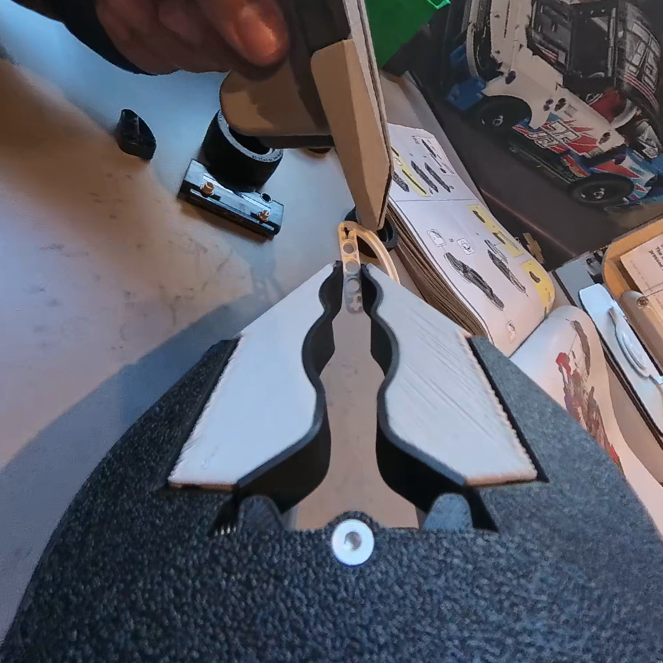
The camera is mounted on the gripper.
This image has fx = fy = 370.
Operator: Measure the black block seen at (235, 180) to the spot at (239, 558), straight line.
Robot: Just about 20.6 cm.
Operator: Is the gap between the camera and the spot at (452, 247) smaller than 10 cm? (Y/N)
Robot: N
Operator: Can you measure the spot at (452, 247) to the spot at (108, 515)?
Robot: Somewhere around 29.0 cm.
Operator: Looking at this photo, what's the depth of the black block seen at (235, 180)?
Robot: About 21.5 cm from the camera.
